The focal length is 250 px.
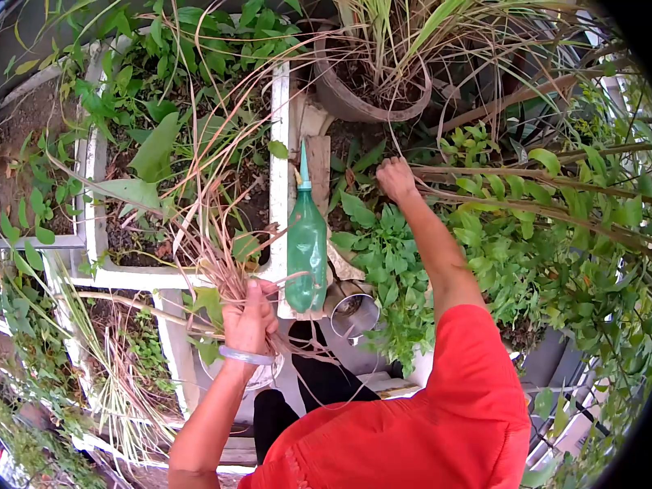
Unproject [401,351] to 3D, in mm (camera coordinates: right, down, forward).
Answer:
(185, 255, 544)

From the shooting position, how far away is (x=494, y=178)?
0.33m

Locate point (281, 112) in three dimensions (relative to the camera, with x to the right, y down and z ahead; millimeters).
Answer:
(-76, -240, 407)

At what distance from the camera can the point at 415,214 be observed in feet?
1.37

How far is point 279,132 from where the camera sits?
15.93 inches

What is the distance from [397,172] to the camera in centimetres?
48.5

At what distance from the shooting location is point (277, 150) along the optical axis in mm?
403

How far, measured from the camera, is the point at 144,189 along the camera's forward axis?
0.21 m

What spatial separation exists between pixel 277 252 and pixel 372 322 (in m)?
0.33

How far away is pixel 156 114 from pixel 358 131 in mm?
539

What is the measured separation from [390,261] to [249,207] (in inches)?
12.52

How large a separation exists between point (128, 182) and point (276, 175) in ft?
0.83

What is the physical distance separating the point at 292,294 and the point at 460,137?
0.48 m

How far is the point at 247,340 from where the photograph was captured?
0.25 metres

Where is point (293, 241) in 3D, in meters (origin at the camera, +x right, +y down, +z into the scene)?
(-0.072, -0.006, 0.547)

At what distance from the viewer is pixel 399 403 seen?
0.25m

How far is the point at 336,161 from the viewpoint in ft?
2.00
